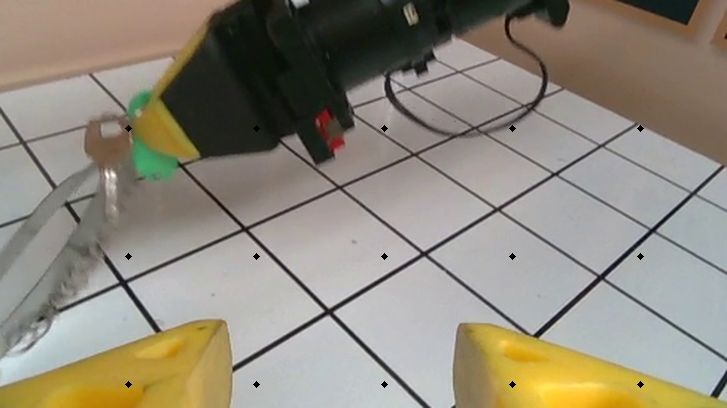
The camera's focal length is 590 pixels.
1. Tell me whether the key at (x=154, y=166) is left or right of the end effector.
Left.
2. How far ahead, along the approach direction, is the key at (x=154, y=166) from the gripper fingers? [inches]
About 7.2 inches.
